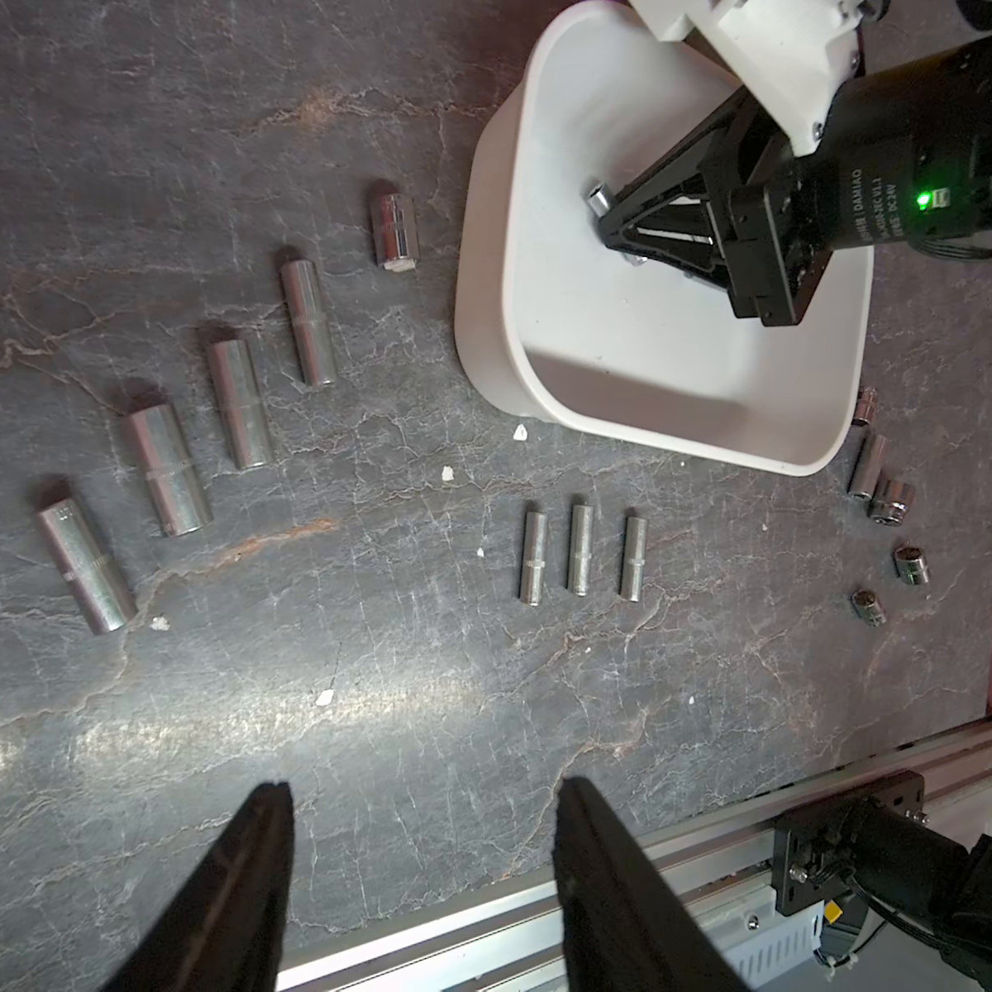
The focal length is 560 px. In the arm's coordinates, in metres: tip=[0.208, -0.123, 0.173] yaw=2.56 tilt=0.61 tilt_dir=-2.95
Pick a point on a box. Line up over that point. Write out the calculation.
Box: pixel (484, 344)
Spot straight below the gripper: (254, 596)
Offset right in the image ≈ 0.091 m
Offset up in the image ≈ 0.102 m
Image right, in the arm's axes = (cos(yaw), sin(yaw)) = (cos(2.56), sin(2.56)) = (-0.836, 0.549)
Image up, in the arm's axes = (-sin(yaw), cos(yaw)) = (-0.549, -0.836)
Move = offset right × image right + offset up × image up = 0.091 × (-0.836, 0.549) + 0.102 × (-0.549, -0.836) = (-0.132, -0.035) m
Goal = tip + move = (0.208, -0.123) + (-0.132, -0.035) = (0.076, -0.158) m
Distance to move = √((-0.132)² + (-0.035)²) = 0.137 m
Lined up before the move (within 0.02 m)? 0.137 ≥ 0.02, so no
